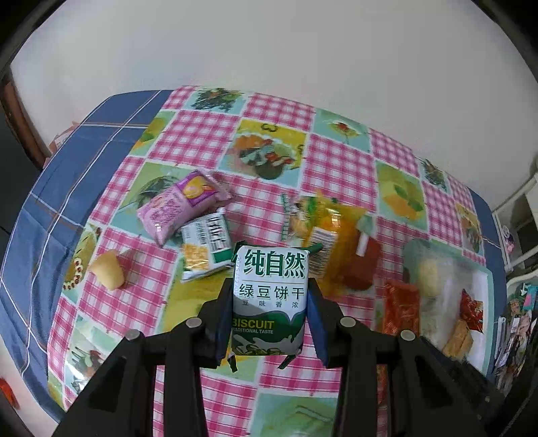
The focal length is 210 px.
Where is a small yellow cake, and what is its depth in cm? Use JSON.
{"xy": [107, 272], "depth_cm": 17.3}
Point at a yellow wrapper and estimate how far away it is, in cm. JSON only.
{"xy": [332, 231], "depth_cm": 19.6}
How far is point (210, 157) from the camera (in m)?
0.282
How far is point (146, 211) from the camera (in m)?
0.210
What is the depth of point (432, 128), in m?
0.299
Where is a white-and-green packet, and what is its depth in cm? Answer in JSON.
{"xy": [205, 248], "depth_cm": 20.2}
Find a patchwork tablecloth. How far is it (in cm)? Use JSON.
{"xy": [276, 111], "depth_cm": 32.8}
